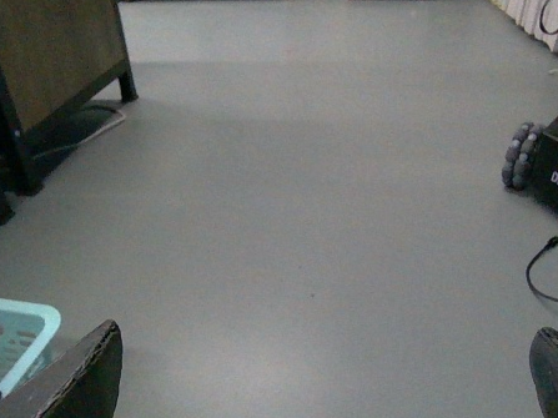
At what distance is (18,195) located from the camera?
1.223m

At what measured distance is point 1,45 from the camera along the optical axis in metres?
1.114

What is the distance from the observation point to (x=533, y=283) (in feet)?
2.956

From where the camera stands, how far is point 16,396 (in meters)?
0.074

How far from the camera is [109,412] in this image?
0.302 ft

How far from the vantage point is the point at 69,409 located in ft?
0.254

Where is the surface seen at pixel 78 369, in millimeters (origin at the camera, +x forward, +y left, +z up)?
(81, 33, -27)

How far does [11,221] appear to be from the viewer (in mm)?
1125

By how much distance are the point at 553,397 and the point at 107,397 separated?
0.083 metres

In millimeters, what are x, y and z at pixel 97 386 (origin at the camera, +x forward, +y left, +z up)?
(86, 32, -31)

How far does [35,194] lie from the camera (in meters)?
1.227

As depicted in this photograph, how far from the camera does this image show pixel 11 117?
1132 mm

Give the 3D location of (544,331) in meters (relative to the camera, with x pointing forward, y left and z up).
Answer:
(0.096, -0.052, -0.024)
